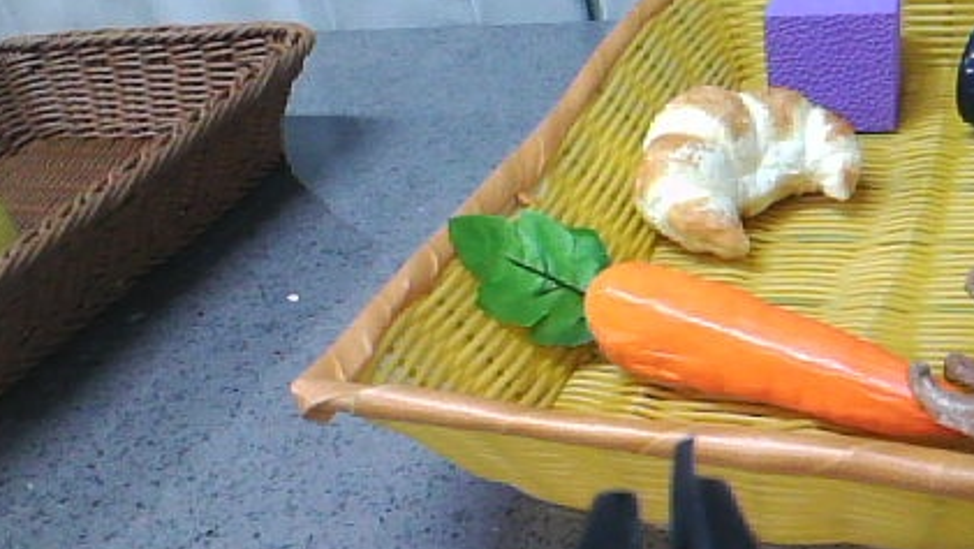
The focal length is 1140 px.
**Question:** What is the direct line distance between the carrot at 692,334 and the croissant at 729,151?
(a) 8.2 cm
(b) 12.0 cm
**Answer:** (b)

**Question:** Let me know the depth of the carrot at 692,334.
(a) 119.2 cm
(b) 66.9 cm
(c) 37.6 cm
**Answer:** (c)

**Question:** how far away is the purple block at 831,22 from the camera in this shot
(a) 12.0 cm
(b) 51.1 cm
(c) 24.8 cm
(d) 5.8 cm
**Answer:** (b)

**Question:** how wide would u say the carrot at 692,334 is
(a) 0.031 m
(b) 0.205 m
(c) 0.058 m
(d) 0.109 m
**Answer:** (a)

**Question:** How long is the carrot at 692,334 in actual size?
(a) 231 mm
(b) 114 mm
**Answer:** (b)

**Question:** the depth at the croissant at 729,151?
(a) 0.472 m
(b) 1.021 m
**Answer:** (a)

